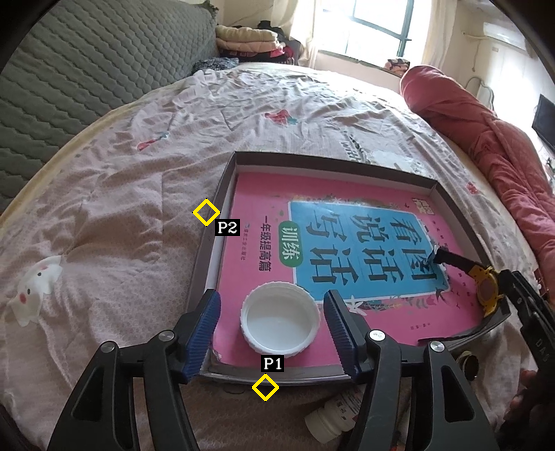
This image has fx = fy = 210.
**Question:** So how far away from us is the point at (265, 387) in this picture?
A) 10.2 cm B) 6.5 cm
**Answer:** A

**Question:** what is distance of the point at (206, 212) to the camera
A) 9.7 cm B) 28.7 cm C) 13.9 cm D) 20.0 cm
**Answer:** D

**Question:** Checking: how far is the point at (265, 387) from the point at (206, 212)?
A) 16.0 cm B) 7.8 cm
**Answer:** A

